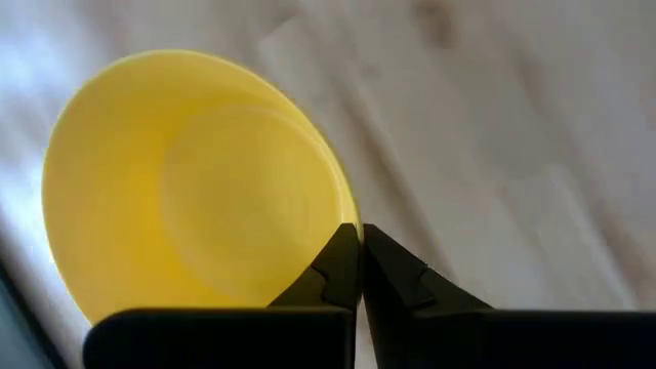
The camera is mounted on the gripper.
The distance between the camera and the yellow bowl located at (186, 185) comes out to 14.7 cm.
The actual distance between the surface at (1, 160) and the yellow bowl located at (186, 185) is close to 33.3 cm.
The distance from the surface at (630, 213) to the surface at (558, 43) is 10.6 cm.
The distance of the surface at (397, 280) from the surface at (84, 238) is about 12.8 cm.
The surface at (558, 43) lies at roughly 18.5 cm from the camera.
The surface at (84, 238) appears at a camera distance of 13.1 cm.
